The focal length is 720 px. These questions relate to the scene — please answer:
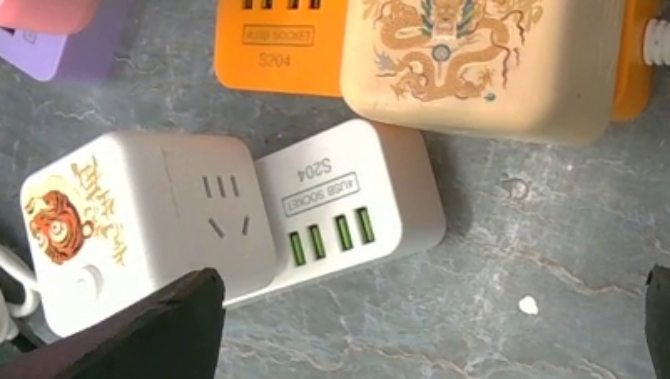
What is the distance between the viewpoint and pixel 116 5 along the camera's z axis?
359 millimetres

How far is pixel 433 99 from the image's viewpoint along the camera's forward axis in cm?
16.3

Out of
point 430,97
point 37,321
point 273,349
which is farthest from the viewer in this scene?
point 37,321

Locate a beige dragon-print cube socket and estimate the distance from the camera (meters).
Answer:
(478, 7), 0.157 meters

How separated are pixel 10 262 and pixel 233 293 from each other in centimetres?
20.1

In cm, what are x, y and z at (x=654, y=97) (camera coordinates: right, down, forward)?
(10.2, -2.9, 21.9)

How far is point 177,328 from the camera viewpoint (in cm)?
12.8

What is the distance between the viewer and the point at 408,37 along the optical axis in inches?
6.57

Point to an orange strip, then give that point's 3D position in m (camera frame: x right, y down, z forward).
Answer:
(278,24), at (-0.019, -0.060, 0.268)

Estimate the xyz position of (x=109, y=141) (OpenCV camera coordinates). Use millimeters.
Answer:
(-67, -14, 230)

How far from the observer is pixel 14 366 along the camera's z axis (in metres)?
0.101

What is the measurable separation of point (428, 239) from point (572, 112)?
10.4 cm

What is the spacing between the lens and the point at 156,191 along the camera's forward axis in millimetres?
230

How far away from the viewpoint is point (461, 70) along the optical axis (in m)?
0.159

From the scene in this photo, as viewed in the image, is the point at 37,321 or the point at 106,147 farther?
the point at 37,321

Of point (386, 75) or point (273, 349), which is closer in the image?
point (386, 75)

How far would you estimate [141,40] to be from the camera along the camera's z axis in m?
0.357

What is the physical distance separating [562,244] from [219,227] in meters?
0.115

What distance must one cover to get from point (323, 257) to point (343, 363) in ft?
0.189
